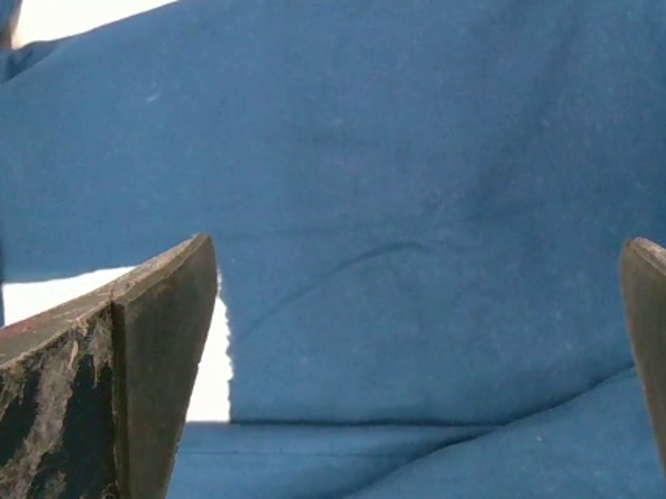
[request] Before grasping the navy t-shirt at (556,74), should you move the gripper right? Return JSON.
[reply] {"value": true}
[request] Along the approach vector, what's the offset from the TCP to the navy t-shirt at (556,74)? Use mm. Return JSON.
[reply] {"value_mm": 108}
